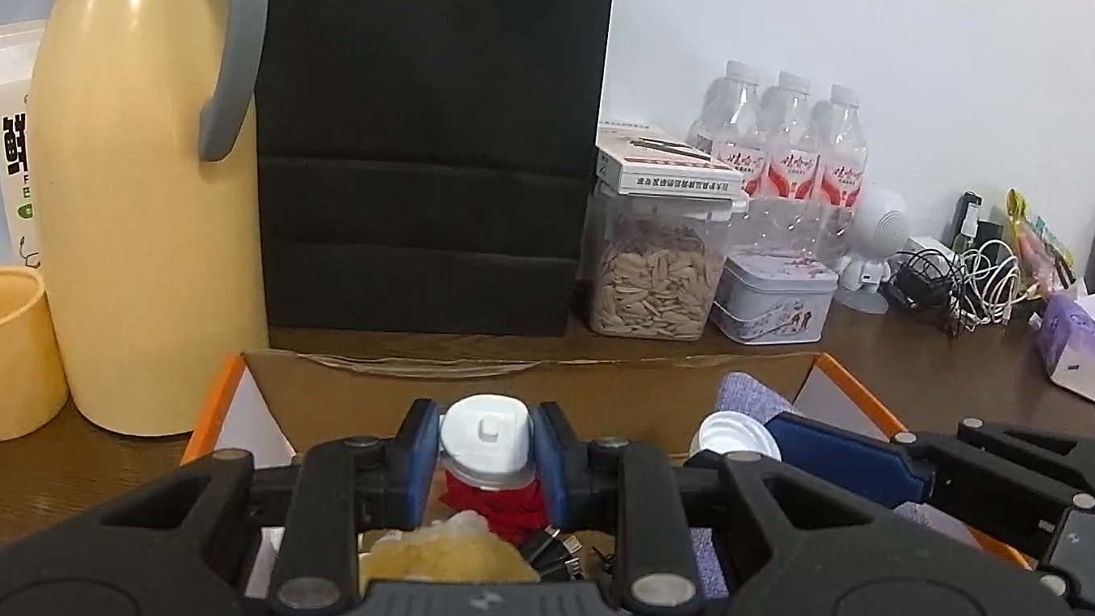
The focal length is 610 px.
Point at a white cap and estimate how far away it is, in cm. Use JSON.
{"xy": [484, 432], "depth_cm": 13.5}
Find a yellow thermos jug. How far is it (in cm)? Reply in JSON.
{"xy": [142, 140], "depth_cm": 25.1}
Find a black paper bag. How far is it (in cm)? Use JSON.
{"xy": [431, 74], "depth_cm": 39.9}
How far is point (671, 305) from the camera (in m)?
0.464
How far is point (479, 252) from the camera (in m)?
0.446
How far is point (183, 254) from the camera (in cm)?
28.1
